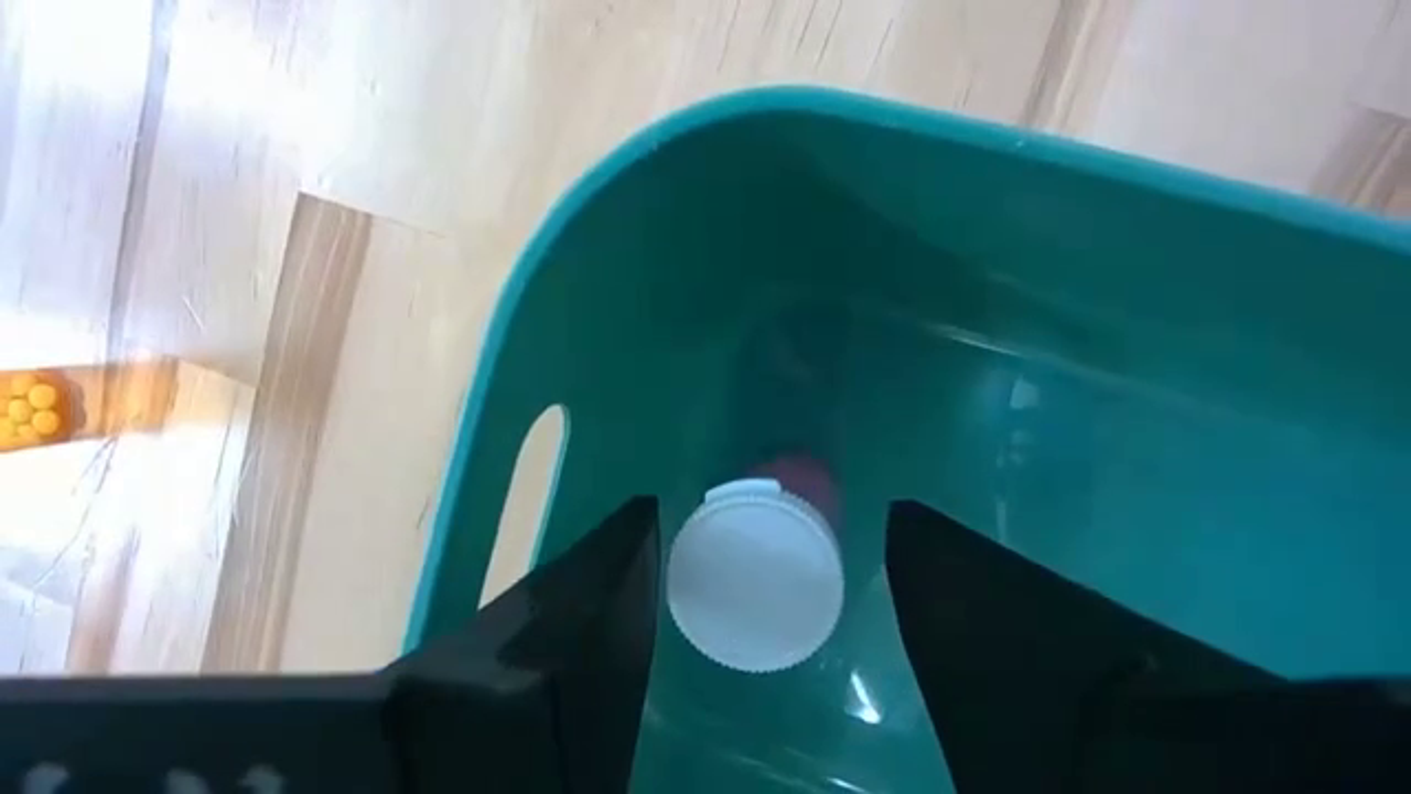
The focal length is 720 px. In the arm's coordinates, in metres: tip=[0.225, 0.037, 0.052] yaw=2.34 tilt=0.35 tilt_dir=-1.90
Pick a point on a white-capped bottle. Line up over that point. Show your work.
White-capped bottle: pixel (752, 578)
Where the gripper would land: (777, 528)
Offset right in the image: about -0.003 m
Offset up in the image: about -0.006 m
Image right, in the arm's axes = (cos(yaw), sin(yaw)) = (cos(2.34), sin(2.34)) = (-0.696, 0.718)
Image up, in the arm's axes = (-sin(yaw), cos(yaw)) = (-0.718, -0.696)
Move = offset right * image right + offset up * image up = -0.003 * (-0.696, 0.718) + (-0.006) * (-0.718, -0.696) = (0.006, 0.002) m
New position = tip + move = (0.225, 0.037) + (0.006, 0.002) = (0.231, 0.039) m
Length of the move = sqrt(0.006^2 + 0.002^2) = 0.006 m
Lined up before the move (within 0.02 m)? 0.006 < 0.02, so yes
